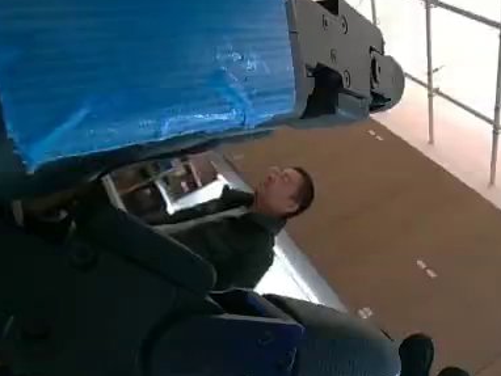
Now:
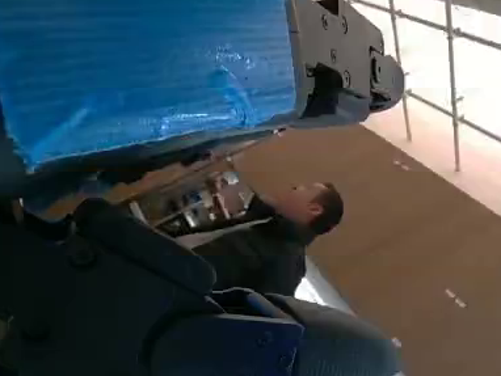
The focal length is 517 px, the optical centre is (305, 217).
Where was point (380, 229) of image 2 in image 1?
[354, 200]
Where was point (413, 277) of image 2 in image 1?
[386, 247]
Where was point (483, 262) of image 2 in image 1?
[454, 234]
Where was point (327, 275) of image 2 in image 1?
[300, 245]
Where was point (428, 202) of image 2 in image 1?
[402, 173]
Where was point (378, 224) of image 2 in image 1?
[352, 195]
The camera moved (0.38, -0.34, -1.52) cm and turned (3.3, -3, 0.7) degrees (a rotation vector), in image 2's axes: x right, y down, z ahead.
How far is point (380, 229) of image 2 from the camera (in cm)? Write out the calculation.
Same point in image 1: (354, 200)
Lens distortion: small
Corrected for the turn = (354, 200) rotated by (-3.3, 3, -0.7) degrees = (381, 229)
Parallax in x = 381 - 380 = 1 px, too small to triangulate
Depth by eye ≈ 260.2 cm
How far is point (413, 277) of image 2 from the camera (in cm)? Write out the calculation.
Same point in image 1: (386, 247)
Lens distortion: small
Corrected for the turn = (386, 247) rotated by (-3.3, 3, -0.7) degrees = (415, 276)
Parallax in x = 415 - 413 = 2 px, too small to triangulate
Depth by eye ≈ 230.2 cm
